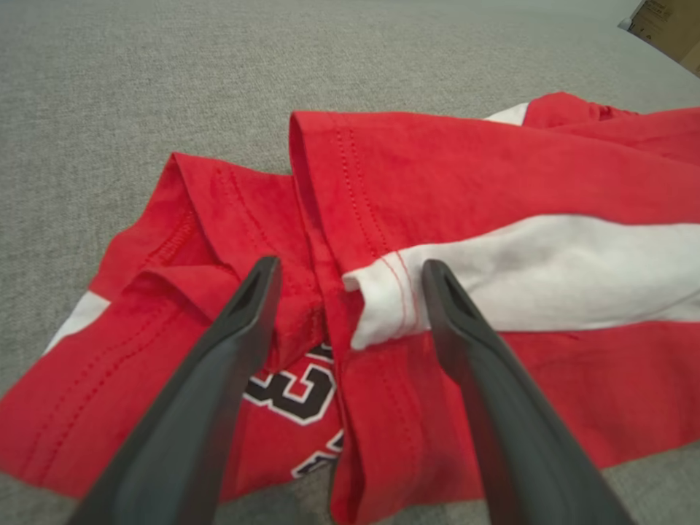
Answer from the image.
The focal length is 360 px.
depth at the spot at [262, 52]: 190 mm
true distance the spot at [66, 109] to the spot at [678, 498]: 279 mm
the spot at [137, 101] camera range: 149 mm
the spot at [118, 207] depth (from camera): 121 mm
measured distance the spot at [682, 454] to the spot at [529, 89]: 212 mm
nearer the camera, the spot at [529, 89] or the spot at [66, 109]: the spot at [66, 109]
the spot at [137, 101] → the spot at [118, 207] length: 60 mm
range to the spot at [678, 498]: 123 mm
